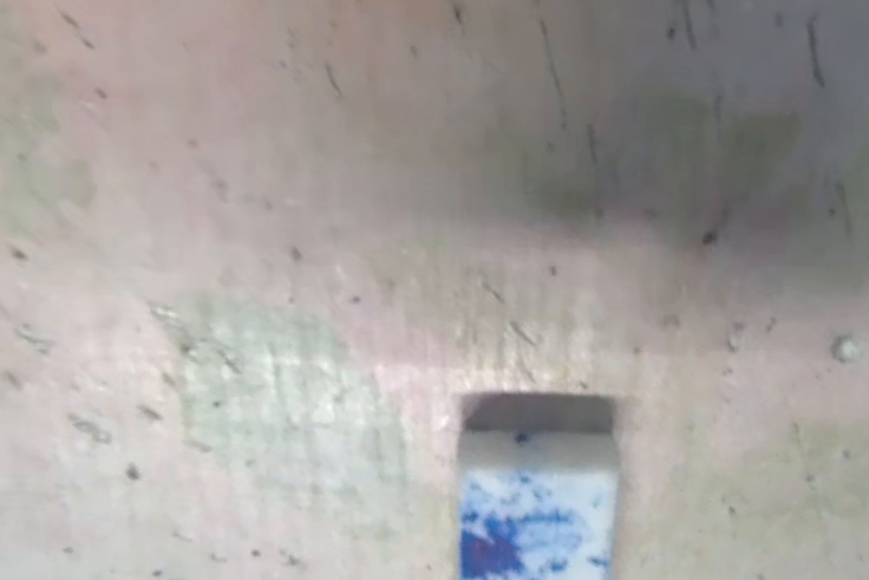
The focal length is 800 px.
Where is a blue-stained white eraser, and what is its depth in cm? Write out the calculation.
Pixel: (536, 477)
Opposite edges: (461, 544), (612, 546)
Apparent size = sqrt((612 - 461)^2 + (546 - 544)^2) = 151 px
True size: about 2.4 cm
Distance from the camera = focal length * true size / apparent size = 800 * 2.4 / 151 = 12.7 cm
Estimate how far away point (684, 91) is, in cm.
11.0
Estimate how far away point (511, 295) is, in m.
0.121
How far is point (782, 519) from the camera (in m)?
0.137
